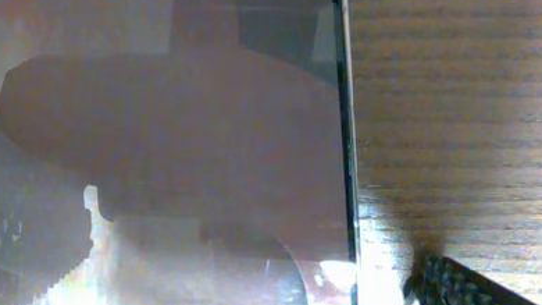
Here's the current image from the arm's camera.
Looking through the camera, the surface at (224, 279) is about 9.9cm away.
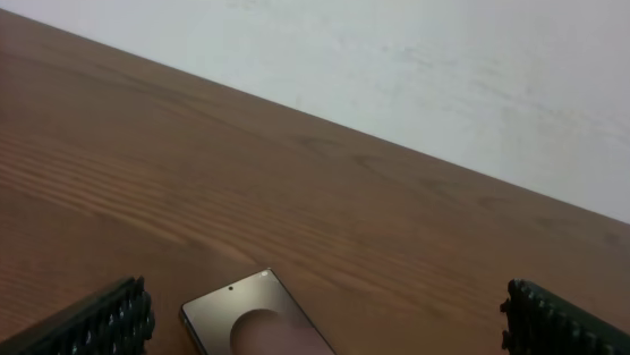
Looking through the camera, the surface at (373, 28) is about 52.7cm away.
